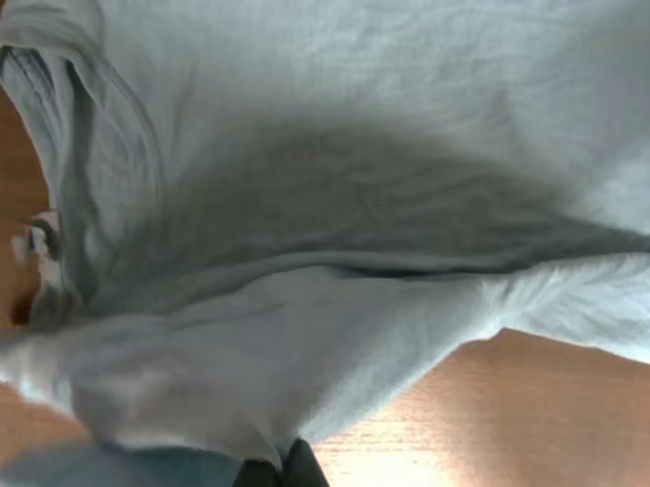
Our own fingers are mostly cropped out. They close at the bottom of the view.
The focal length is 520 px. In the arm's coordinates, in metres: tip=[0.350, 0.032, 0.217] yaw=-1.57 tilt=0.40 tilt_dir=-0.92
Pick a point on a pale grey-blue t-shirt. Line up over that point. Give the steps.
Pale grey-blue t-shirt: pixel (411, 188)
Where the gripper would land: (163, 264)
Offset right in the image ≈ 0.170 m
Offset up in the image ≈ 0.044 m
Image right, in the arm's axes = (cos(yaw), sin(yaw)) = (cos(-1.57), sin(-1.57)) = (0.001, -1.000)
Image up, in the arm's axes = (-sin(yaw), cos(yaw)) = (1.000, 0.001)
Move = offset right × image right + offset up × image up = 0.170 × (0.001, -1.000) + 0.044 × (1.000, 0.001) = (0.044, -0.170) m
Goal = tip + move = (0.350, 0.032) + (0.044, -0.170) = (0.394, -0.138) m
Distance to move = √(0.044² + (-0.170)²) = 0.176 m
Lined up to begin with (within 0.02 m)? 0.176 ≥ 0.02, so no
